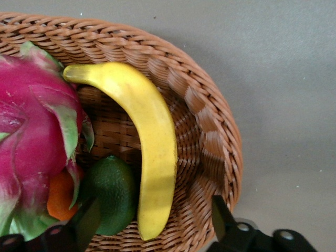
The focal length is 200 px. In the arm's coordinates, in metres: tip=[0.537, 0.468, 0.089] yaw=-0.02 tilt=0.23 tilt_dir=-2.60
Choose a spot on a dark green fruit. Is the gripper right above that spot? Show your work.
Dark green fruit: at (110, 194)
Spot straight below the gripper: (163, 182)
Gap right in the image ≈ -0.052 m
Gap up in the image ≈ -0.014 m
Image right, in the arm's axes = (cos(yaw), sin(yaw)) = (cos(-0.02), sin(-0.02)) = (1.000, -0.020)
Image up, in the arm's axes = (-sin(yaw), cos(yaw)) = (0.020, 1.000)
Move = gap right * image right + gap up * image up = -0.052 * (1.000, -0.020) + (-0.014) * (0.020, 1.000) = (-0.052, -0.013) m
Target = tip + move = (0.537, 0.468) + (-0.052, -0.013) = (0.485, 0.455) m
Length of the move = sqrt((-0.052)^2 + (-0.013)^2) = 0.054 m
Lined up (within 0.02 m)? 0.054 >= 0.02, so no
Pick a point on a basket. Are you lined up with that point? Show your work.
Basket: at (210, 132)
Spot straight below the gripper: (163, 182)
Gap right in the image ≈ 0.042 m
Gap up in the image ≈ 0.047 m
Image right, in the arm's axes = (cos(yaw), sin(yaw)) = (cos(-0.02), sin(-0.02)) = (1.000, -0.020)
Image up, in the arm's axes = (-sin(yaw), cos(yaw)) = (0.020, 1.000)
Move = gap right * image right + gap up * image up = 0.042 * (1.000, -0.020) + 0.047 * (0.020, 1.000) = (0.043, 0.046) m
Target = tip + move = (0.537, 0.468) + (0.043, 0.046) = (0.580, 0.514) m
Length of the move = sqrt(0.043^2 + 0.046^2) = 0.063 m
Lined up (within 0.02 m)? 0.063 >= 0.02, so no
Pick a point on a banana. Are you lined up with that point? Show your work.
Banana: at (152, 146)
Spot straight below the gripper: (163, 182)
Gap right in the image ≈ -0.011 m
Gap up in the image ≈ 0.034 m
Image right, in the arm's axes = (cos(yaw), sin(yaw)) = (cos(-0.02), sin(-0.02)) = (1.000, -0.020)
Image up, in the arm's axes = (-sin(yaw), cos(yaw)) = (0.020, 1.000)
Move = gap right * image right + gap up * image up = -0.011 * (1.000, -0.020) + 0.034 * (0.020, 1.000) = (-0.010, 0.034) m
Target = tip + move = (0.537, 0.468) + (-0.010, 0.034) = (0.527, 0.502) m
Length of the move = sqrt((-0.010)^2 + 0.034^2) = 0.035 m
Lined up (within 0.02 m)? 0.035 >= 0.02, so no
